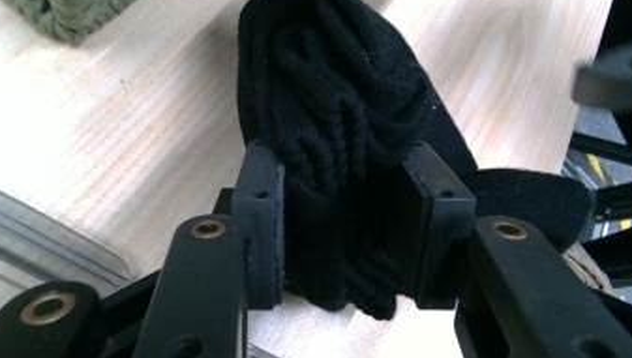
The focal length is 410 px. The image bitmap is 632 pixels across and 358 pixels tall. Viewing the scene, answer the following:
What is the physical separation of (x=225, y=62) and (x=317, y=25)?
47 millimetres

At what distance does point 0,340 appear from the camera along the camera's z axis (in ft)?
0.163

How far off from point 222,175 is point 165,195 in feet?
0.056

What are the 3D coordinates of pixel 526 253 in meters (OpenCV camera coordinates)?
(0.034, 0.012, 0.066)

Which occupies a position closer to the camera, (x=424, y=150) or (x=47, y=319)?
(x=47, y=319)

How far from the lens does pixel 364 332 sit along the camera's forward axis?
0.425ft

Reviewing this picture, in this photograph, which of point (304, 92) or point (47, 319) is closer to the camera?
point (47, 319)

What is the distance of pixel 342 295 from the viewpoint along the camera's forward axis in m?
0.097

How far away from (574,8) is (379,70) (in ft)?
0.751

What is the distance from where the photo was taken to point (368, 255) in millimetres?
96

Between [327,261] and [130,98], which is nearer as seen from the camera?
[327,261]

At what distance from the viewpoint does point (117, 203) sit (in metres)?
0.105

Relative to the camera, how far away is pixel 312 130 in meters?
0.085

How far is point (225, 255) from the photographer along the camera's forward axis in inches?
2.60

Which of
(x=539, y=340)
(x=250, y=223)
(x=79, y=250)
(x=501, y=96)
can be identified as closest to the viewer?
(x=539, y=340)

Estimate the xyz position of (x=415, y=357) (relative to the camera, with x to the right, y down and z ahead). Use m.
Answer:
(0.033, 0.059, 0.136)

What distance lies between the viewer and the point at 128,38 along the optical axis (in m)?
0.116

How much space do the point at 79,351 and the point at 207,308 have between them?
0.017m

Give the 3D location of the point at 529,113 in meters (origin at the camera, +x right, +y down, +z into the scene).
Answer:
(0.104, -0.032, 0.199)

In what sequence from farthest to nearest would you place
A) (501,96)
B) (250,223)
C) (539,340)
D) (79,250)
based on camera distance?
(501,96)
(79,250)
(250,223)
(539,340)

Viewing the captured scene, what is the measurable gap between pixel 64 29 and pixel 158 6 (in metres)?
0.030

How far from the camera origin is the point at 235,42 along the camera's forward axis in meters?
0.132

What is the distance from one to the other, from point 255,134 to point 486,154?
11.7 centimetres
